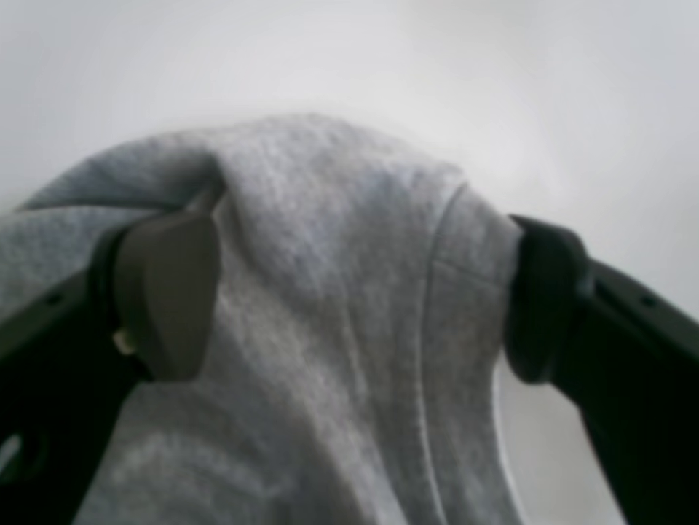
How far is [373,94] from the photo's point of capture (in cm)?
16.7

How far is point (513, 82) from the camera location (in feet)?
0.54

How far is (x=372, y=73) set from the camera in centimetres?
16.8

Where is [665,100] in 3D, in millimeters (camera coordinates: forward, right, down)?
(158, 126, -65)

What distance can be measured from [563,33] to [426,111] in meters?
0.07

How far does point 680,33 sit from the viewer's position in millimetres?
160

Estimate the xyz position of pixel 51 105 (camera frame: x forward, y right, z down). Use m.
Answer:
(0.185, -0.139, -0.073)

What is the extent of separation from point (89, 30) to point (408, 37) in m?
0.15

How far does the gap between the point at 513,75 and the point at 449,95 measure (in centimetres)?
2.8

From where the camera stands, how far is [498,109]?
0.531 ft

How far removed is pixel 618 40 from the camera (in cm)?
16.5

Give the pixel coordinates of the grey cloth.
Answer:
[336, 305]

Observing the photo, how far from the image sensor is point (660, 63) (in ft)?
0.53

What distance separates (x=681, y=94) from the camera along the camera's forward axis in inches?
6.19

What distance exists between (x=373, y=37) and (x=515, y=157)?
78 millimetres
